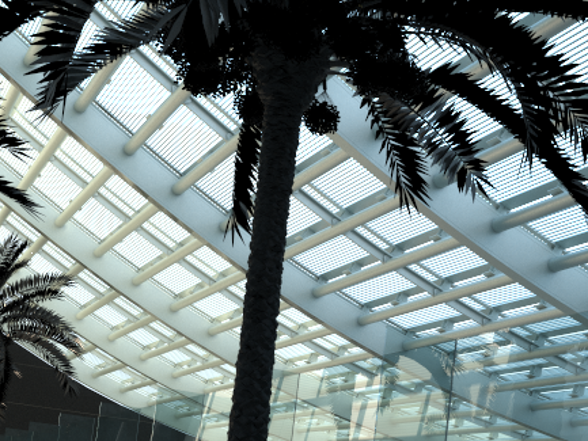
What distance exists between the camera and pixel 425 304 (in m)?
18.5

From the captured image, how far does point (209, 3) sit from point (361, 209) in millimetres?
11357

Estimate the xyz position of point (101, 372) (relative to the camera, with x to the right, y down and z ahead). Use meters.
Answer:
(-5.77, 4.56, 36.10)

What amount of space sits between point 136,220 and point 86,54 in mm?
12937

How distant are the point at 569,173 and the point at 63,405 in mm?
30483

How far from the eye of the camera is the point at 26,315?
26.2 meters

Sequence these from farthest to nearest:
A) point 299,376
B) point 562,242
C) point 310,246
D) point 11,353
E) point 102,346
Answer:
point 11,353 → point 102,346 → point 310,246 → point 562,242 → point 299,376

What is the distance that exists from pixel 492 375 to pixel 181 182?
12.9m

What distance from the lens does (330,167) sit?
16072 mm

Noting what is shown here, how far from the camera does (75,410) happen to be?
3740 cm

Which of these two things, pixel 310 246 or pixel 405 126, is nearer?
pixel 405 126

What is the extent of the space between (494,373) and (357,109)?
25.9 ft

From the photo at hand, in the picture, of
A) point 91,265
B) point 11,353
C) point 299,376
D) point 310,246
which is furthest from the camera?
point 11,353

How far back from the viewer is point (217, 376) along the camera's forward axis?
3148 cm

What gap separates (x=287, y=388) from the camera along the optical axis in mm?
10227

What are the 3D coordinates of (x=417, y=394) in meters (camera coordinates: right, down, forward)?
(0.78, 1.10, 7.53)

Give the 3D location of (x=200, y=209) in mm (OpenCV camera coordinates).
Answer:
(-1520, -140, 20192)

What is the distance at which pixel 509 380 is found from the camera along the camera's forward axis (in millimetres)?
6947

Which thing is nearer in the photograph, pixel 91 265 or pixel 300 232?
pixel 300 232

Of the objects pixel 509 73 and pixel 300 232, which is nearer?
pixel 509 73

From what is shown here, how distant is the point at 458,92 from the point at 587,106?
0.93 metres

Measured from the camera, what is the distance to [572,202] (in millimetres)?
13488

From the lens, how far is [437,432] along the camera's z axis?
7525 millimetres
